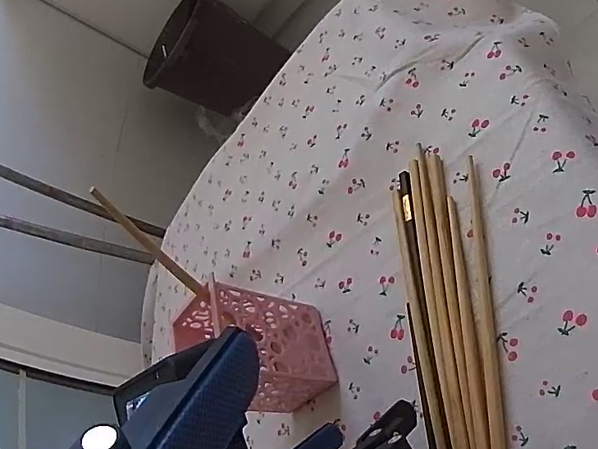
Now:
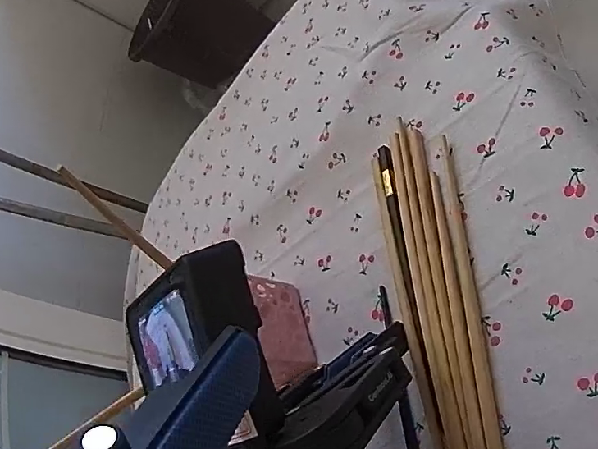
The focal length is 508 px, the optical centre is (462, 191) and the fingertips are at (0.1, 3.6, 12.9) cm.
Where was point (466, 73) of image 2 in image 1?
[481, 100]
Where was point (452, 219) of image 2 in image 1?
[470, 241]
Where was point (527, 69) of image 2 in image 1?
[540, 96]
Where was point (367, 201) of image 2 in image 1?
[387, 225]
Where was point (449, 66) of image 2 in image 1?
[465, 94]
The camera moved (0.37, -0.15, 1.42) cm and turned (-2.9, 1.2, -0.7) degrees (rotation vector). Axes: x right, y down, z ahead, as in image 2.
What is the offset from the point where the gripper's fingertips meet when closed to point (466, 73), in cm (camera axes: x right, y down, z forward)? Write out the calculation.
In image 1: (481, 100)
Lens distortion: small
Without the rotation = (481, 100) rotated by (2.9, -1.2, 0.7) degrees = (472, 73)
Shift in x = 472 − 466 = 6 px, too small to triangulate
Estimated depth ≈ 34.4 cm
Right of the camera = (x − centre x) × depth ÷ focal length = (466 − 462) × 34.4 ÷ 508 = 0.3 cm
Down from the camera = (y − centre y) × depth ÷ focal length = (73 − 191) × 34.4 ÷ 508 = -8.0 cm
From the fingertips = (right, down, depth) − fingertips = (0.3, -8.0, 34.4) − (0.1, 3.6, 12.9) = (0.2, -11.6, 21.5) cm
Between the fingers? no
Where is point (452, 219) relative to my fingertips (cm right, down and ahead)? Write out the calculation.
In image 1: (470, 241)
Lens distortion: small
Without the rotation = (470, 241) rotated by (2.9, -1.2, 0.7) degrees = (459, 215)
Shift in x = 459 − 452 = 7 px, too small to triangulate
Estimated depth ≈ 30.6 cm
Right of the camera = (x − centre x) × depth ÷ focal length = (452 − 462) × 30.6 ÷ 508 = -0.6 cm
Down from the camera = (y − centre y) × depth ÷ focal length = (219 − 191) × 30.6 ÷ 508 = 1.7 cm
From the fingertips = (right, down, depth) − fingertips = (-0.6, 1.7, 30.6) − (0.1, 3.6, 12.9) = (-0.7, -1.9, 17.7) cm
Between the fingers? no
